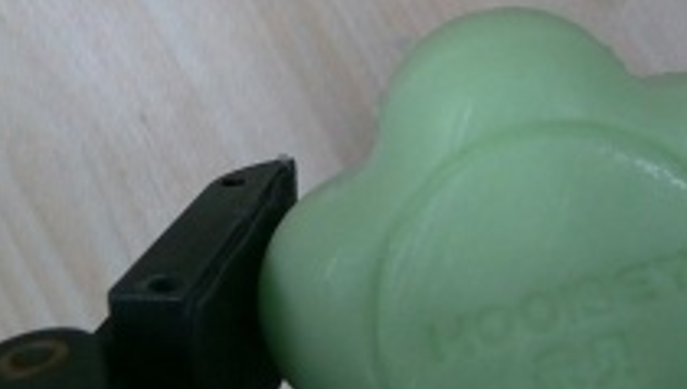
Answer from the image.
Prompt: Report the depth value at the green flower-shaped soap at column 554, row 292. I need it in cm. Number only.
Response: 6.7

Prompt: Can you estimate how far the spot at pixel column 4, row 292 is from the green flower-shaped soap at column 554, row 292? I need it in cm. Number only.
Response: 12.4

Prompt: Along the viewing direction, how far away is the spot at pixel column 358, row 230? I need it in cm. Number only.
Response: 7.4

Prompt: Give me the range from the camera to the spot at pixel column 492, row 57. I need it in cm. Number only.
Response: 7.0

